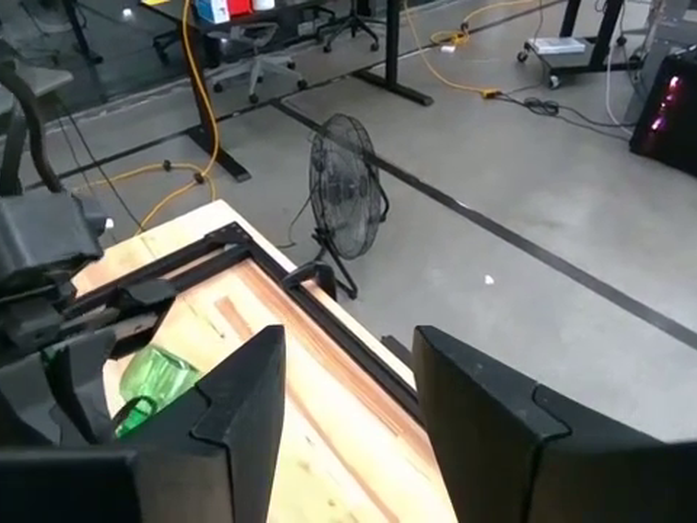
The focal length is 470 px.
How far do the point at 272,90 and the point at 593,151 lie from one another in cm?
214.9

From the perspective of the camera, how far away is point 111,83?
3635 millimetres

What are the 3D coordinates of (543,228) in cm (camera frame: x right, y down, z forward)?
(87.4, -14.8, 218.9)

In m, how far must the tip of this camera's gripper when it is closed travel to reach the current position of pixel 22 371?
0.171

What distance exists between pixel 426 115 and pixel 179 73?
6.962 feet

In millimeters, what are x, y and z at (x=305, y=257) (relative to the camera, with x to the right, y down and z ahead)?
(-191, -16, 2055)

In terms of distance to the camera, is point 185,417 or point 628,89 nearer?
point 185,417

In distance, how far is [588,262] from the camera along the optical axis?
201.8 centimetres

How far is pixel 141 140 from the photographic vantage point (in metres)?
2.969

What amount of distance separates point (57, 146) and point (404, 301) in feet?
8.488

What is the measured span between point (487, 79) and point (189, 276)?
3.274m

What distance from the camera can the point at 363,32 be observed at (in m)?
4.315

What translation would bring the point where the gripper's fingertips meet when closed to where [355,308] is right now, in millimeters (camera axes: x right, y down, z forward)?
(20, 164, 1732)

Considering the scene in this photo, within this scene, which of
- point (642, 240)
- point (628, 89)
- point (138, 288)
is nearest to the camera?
point (138, 288)

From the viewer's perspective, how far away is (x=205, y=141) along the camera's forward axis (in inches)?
113.21

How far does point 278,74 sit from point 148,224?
6.255ft

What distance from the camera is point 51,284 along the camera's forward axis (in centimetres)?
21.8

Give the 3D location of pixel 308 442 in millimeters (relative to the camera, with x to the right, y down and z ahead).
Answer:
(-46, 203, 524)

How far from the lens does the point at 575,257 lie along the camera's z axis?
2.035 metres

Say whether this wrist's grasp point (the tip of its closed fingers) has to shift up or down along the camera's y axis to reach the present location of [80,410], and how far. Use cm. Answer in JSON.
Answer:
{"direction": "down", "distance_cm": 5.2}

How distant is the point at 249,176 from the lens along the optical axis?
2584mm

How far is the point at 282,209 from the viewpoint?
2340 mm

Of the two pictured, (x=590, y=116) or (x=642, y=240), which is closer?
(x=642, y=240)

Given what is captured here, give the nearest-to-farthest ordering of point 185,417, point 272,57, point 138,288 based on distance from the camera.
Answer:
point 185,417, point 138,288, point 272,57

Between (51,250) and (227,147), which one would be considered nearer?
(51,250)

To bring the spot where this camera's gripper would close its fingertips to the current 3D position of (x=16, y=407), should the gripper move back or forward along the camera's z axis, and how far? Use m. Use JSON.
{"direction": "forward", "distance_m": 0.080}

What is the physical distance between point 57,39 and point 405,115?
3.186 metres
